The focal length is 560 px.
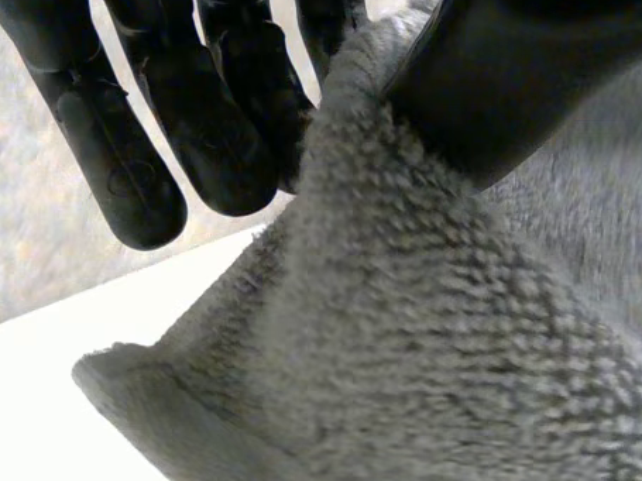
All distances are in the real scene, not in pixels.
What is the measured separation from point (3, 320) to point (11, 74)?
245 millimetres

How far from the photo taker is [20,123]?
0.528 m

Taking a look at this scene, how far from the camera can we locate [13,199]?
0.538 m

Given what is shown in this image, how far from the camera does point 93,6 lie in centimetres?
54.3

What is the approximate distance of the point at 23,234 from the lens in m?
0.548

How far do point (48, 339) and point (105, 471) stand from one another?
0.742 ft

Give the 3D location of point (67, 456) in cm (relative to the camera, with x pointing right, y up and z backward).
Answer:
(-15.2, -13.0, -32.7)

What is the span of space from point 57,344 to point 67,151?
0.200m

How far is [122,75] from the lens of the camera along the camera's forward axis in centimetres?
57.1

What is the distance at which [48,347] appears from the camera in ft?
1.557

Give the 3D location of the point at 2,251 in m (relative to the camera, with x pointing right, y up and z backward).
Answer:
(-0.317, -0.011, -0.541)

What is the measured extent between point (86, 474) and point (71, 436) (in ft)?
0.144

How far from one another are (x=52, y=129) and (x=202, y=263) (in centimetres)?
20.4

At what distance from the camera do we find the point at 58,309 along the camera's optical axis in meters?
0.557

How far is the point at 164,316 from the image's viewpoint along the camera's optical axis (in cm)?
49.8

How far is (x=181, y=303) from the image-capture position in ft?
1.699

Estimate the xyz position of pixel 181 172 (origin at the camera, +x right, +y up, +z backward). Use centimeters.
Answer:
(-15.9, 7.7, -62.6)
